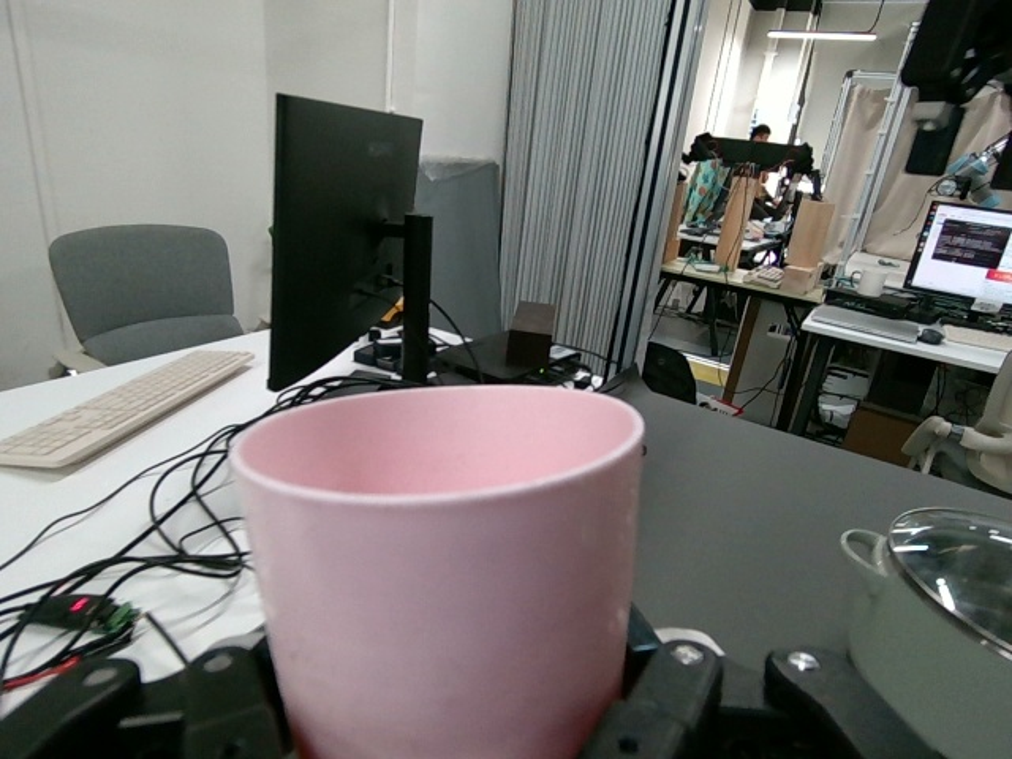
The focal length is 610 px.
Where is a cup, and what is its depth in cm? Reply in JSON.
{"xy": [441, 536], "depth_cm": 8.0}
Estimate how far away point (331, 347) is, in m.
0.826
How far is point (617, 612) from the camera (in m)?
0.104
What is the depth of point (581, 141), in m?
2.318
